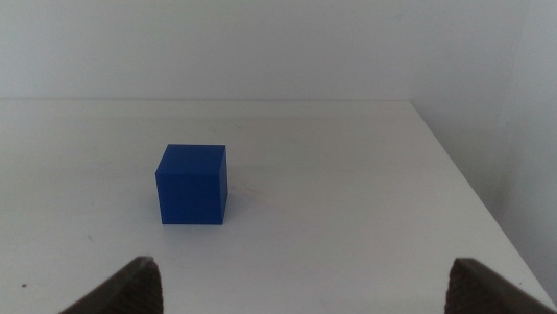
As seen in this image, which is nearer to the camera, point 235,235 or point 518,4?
point 235,235

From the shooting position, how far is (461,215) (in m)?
0.428

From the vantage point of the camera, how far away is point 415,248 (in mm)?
386

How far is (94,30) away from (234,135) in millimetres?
236

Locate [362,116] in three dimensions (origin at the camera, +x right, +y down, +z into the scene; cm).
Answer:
(11.2, -5.4, 62.8)

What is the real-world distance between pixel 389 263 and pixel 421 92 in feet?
1.198

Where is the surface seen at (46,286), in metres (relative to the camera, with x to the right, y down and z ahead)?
(-0.166, 0.093, 0.341)

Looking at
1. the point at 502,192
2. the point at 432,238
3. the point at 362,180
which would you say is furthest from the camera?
the point at 502,192

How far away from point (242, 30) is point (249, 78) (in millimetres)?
66

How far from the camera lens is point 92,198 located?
0.439 meters

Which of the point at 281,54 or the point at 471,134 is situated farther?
the point at 471,134

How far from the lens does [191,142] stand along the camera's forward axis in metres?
0.548

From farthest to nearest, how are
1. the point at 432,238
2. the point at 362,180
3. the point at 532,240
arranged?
the point at 532,240, the point at 362,180, the point at 432,238

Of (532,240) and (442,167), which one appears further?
(532,240)

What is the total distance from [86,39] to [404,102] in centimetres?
44.0

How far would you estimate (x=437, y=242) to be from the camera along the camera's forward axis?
39.5 cm

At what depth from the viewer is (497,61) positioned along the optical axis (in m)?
0.649

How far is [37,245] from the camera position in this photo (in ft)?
1.246

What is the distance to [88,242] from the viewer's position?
38.5cm

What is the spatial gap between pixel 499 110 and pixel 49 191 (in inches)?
23.33

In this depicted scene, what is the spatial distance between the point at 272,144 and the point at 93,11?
0.291 meters

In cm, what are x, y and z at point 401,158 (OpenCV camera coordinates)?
(13.7, 0.1, 52.7)

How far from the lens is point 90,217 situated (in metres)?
0.415
